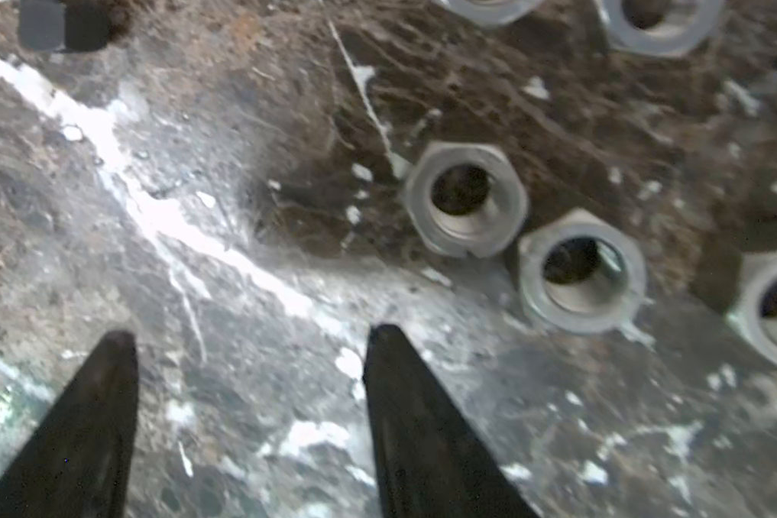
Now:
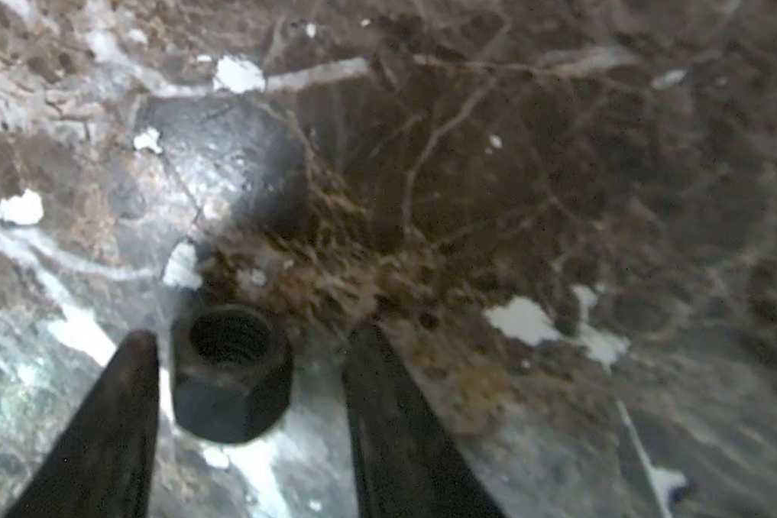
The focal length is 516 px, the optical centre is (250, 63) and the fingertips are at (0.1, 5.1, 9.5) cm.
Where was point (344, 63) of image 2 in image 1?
out of view
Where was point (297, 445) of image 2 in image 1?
[128, 107]
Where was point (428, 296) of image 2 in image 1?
out of view
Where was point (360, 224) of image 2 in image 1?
out of view
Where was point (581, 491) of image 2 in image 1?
[312, 96]
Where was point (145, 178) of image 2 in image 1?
out of view
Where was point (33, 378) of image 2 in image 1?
out of view
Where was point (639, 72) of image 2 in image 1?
out of view
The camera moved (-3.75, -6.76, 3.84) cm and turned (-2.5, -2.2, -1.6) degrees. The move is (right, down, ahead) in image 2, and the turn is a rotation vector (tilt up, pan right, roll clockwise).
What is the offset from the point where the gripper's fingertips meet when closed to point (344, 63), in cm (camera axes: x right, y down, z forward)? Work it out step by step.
In image 1: out of view, so can't triangulate
Depth by eye ≈ 9.1 cm
Right of the camera = (x - centre x) * depth / focal length = (344 - 250) * 9.1 / 516 = 1.7 cm
Down from the camera = (y - centre y) * depth / focal length = (63 - 63) * 9.1 / 516 = 0.0 cm
Offset = (right, down, depth) - fingertips = (1.7, 0.0, 9.1) - (0.1, 5.1, 9.5) = (1.6, -5.1, -0.4) cm
Between the fingers? no
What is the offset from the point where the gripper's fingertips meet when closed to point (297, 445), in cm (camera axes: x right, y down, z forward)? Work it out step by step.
In image 1: (128, 107)
Lens distortion: small
Without the rotation = (128, 107) rotated by (2.5, 2.2, 1.6) degrees = (148, 81)
Parallax in y = 81 - 445 = -364 px
Pixels from centre = 81 - 63 = 18 px
Depth = (focal length * move down - pixels from centre * move ahead) / parallax = (516 * (-6.76) - 18 * 3.84) / (-364) = (-3488.16 - 69.12) / (-364) = -3557.28 / (-364) = 9.8 cm
Right of the camera ≈ 0.9 cm
Down from the camera ≈ 6.8 cm
Offset = (right, down, depth) - fingertips = (0.9, 6.8, 9.8) - (0.1, 5.1, 9.5) = (0.8, 1.7, 0.3) cm
Between the fingers? maybe
